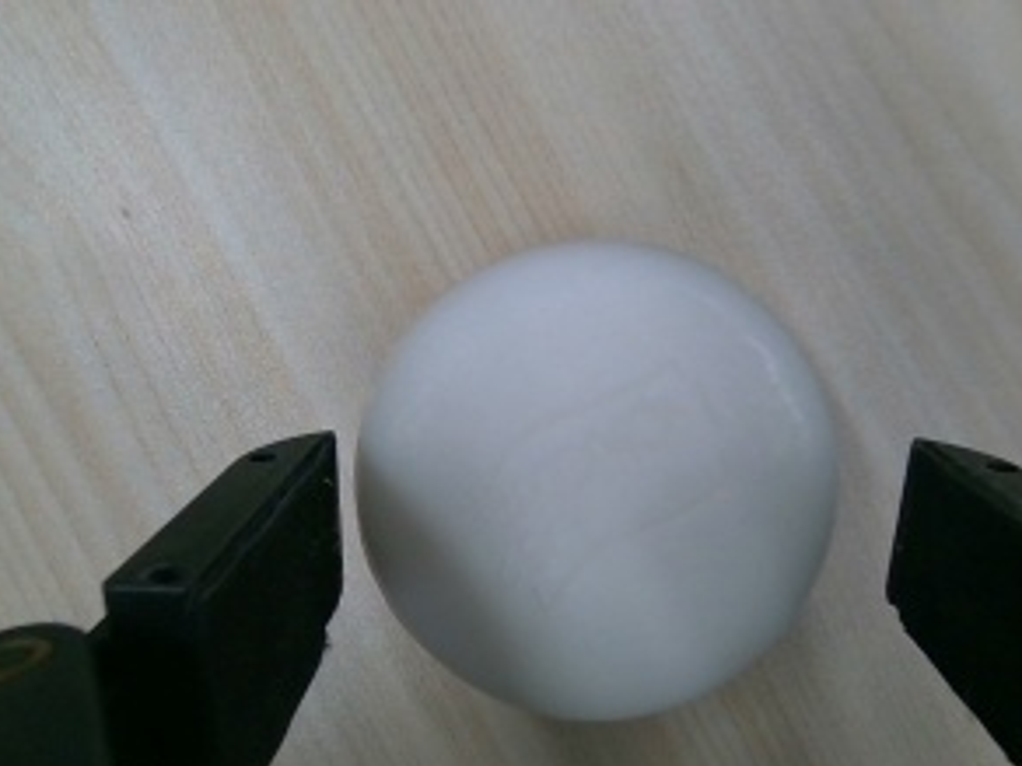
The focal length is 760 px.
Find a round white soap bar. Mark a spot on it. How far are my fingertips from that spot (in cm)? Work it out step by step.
Where the fingertips would meet: at (601, 463), depth ≈ 11.2 cm
Round white soap bar: at (596, 445), depth ≈ 9.7 cm
Forward = object depth − fingertip depth = 9.7 − 11.2 = -1.5 cm
Right of the fingertips ≈ -0.2 cm
Down from the fingertips ≈ -0.3 cm
Straight-line distance = √(forward² + right² + down²) = √((-1.5)² + (-0.2)² + (-0.3)²) = 1.5 cm
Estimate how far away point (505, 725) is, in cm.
13.6
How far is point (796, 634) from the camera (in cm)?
13.6
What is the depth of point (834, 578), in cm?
13.5
